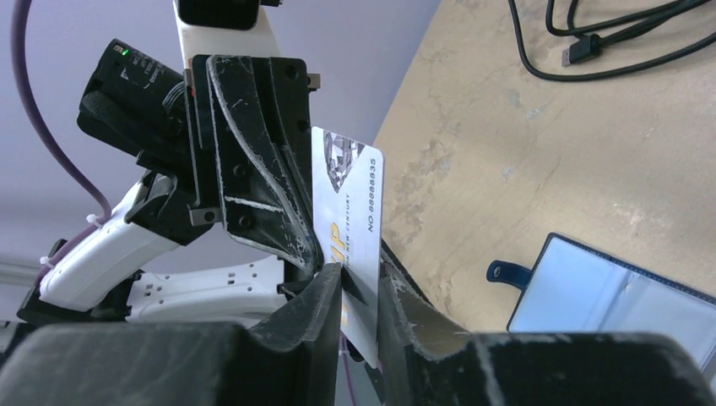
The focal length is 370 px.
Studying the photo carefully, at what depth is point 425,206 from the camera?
1.692ft

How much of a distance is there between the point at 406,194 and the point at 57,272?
435 mm

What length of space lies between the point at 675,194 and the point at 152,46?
674mm

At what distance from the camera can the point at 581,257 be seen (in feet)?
0.988

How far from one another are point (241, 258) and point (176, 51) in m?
0.401

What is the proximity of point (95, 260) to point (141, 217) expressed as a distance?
95mm

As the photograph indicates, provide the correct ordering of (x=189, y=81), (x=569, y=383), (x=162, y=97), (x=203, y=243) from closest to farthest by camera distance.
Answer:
1. (x=569, y=383)
2. (x=189, y=81)
3. (x=162, y=97)
4. (x=203, y=243)

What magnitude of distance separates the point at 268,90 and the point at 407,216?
0.372 m

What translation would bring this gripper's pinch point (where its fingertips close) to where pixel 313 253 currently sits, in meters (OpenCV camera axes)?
(-0.020, -0.006, 0.012)

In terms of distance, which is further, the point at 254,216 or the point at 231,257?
the point at 231,257

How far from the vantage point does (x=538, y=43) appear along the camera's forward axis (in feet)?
1.365

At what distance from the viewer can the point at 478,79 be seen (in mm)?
491

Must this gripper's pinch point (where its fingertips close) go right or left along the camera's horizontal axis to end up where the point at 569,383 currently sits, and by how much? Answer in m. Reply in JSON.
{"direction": "right", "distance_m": 0.019}

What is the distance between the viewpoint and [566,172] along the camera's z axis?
13.52 inches

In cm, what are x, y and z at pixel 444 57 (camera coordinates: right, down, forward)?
(12.6, -23.7, 57.7)

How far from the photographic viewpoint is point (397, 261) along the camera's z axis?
53.9cm

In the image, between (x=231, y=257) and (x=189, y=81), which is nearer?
(x=189, y=81)

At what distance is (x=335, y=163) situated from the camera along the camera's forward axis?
0.135 metres

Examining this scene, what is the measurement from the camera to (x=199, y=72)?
0.194m

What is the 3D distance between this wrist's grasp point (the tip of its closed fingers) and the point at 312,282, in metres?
0.039

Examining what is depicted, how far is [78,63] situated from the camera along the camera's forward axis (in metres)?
0.543

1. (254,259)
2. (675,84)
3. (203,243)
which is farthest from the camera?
(254,259)

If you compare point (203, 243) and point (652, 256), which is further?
point (203, 243)

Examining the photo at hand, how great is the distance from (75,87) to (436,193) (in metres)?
0.566

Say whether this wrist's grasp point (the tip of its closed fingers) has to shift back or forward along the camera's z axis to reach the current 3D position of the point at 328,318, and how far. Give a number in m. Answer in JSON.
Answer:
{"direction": "back", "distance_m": 0.059}

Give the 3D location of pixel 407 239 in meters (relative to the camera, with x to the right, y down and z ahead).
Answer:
(0.062, 0.046, 0.532)

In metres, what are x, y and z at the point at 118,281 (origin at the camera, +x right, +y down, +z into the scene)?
(-0.262, 0.078, 0.386)
